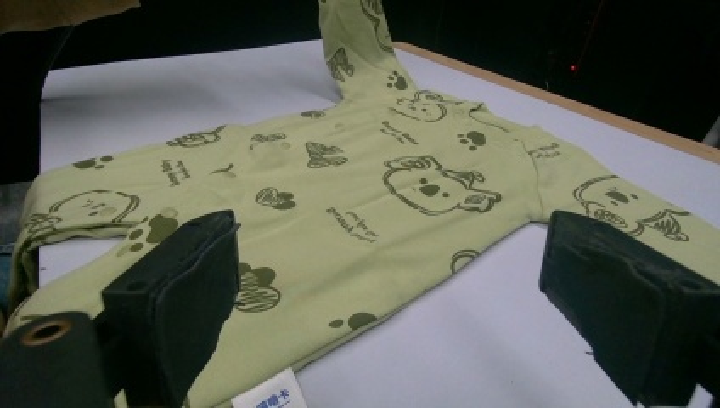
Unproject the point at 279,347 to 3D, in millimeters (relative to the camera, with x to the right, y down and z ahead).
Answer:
(-36, 65, 166)

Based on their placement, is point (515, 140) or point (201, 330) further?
point (515, 140)

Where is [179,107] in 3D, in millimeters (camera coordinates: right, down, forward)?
(-192, -102, 392)

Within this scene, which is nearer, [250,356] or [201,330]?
[201,330]

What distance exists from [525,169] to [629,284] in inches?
10.05

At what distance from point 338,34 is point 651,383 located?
0.442 metres

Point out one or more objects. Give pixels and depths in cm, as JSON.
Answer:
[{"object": "romper", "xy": [340, 211], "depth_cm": 25.2}, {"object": "small white label", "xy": [270, 391], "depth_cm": 15.1}]

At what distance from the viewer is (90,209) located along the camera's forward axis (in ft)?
0.785

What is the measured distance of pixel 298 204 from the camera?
25.5 cm

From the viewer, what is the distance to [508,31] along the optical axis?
4.620 ft

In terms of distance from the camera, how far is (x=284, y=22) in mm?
667

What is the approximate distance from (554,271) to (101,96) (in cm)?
48.7

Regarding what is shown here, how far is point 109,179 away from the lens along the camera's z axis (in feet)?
0.894

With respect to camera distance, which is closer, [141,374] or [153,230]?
[141,374]

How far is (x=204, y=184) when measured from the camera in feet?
0.860

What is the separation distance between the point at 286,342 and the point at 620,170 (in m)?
0.312

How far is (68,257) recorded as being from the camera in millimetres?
213

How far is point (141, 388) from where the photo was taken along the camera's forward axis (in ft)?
0.201
